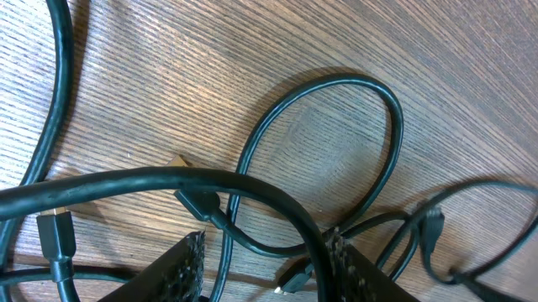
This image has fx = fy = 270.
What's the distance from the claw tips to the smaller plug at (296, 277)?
0.105 m
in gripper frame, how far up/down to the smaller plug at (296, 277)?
down 0.086 m
